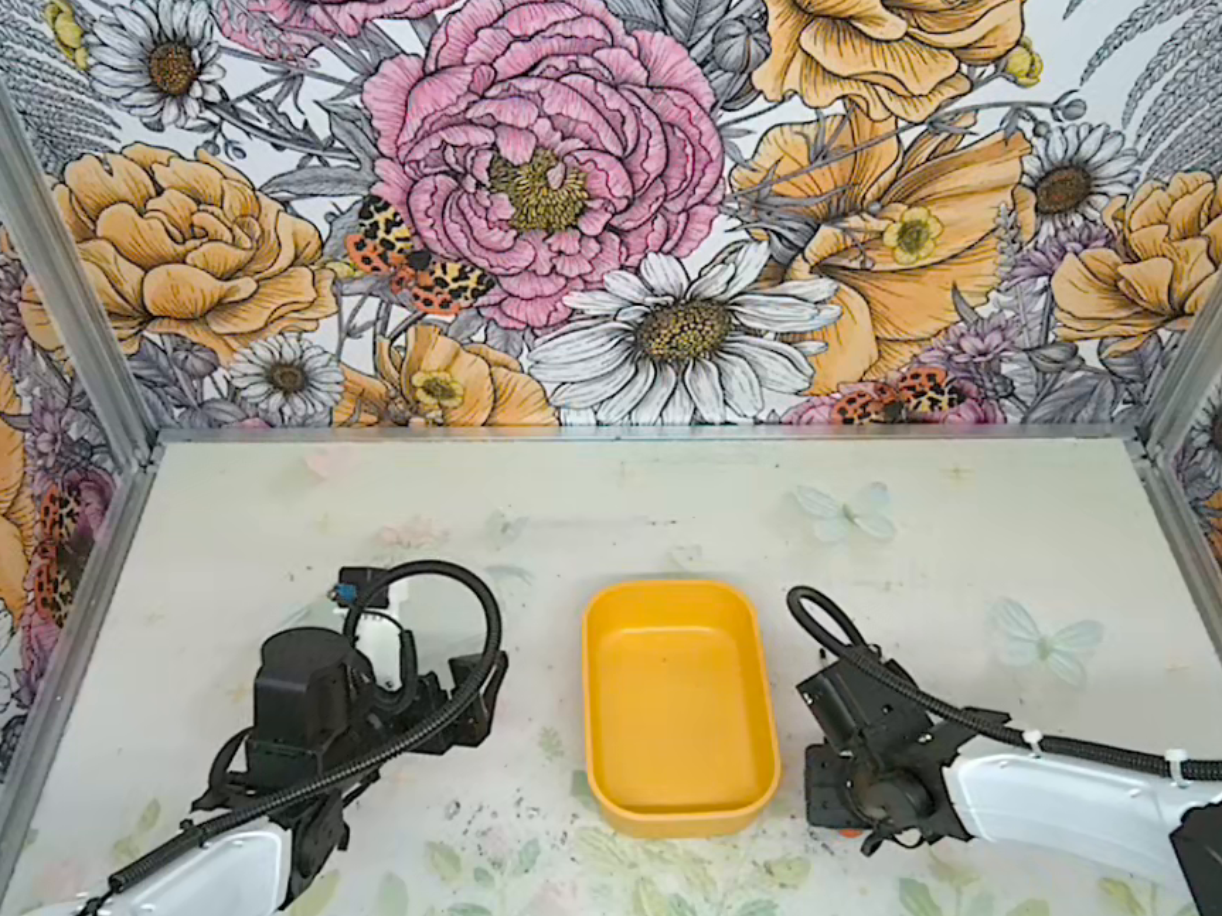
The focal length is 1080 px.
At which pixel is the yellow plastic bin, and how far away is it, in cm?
(680, 726), 99.6 cm
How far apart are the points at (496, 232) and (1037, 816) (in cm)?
74.8
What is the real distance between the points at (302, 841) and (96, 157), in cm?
70.6
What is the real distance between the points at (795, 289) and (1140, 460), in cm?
47.6
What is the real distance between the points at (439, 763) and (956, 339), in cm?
71.4
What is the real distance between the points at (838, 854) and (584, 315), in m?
0.604
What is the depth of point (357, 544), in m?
1.140
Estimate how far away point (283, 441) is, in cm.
126.6
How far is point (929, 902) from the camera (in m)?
0.895
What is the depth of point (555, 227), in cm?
107.6
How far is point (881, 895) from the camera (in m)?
0.899
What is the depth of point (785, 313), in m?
1.155
